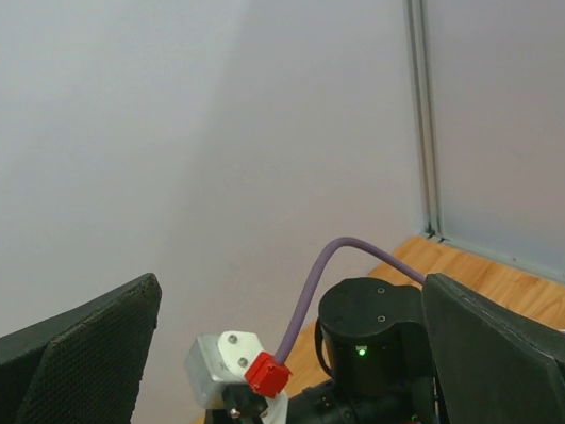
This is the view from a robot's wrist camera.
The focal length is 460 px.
- Give the depth of point 405,163 relative to the camera.
- Approximately 97.2 cm.
- Distance from camera: which is greater, point 212,170 or point 350,180?
- Point 350,180 is the farther one.
- depth of point 525,103
- It's roughly 78.7 cm from the lens.
- Point 349,116 and point 248,136: which is further from the camera?
- Point 349,116 is more distant.
- Is the camera more than 100 cm away from point 215,279? Return a boolean.
- false
- Can you measure point 212,170 to point 248,136?
- Straight line: 7.9 cm.
